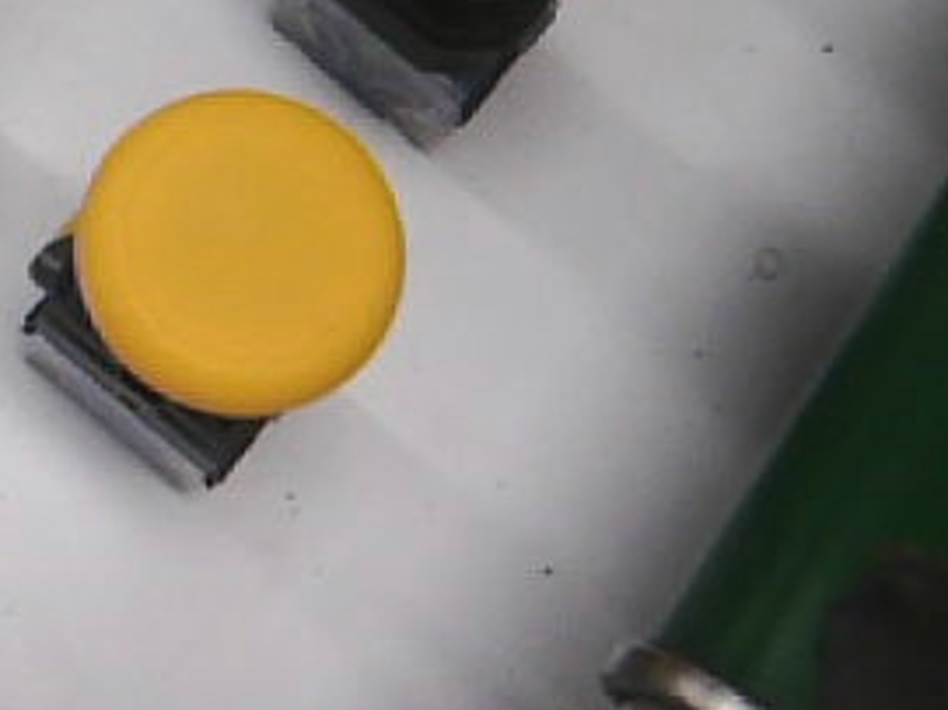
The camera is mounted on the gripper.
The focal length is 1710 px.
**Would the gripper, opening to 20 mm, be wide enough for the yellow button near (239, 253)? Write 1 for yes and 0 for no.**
0

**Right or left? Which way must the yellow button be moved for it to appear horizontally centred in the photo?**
right

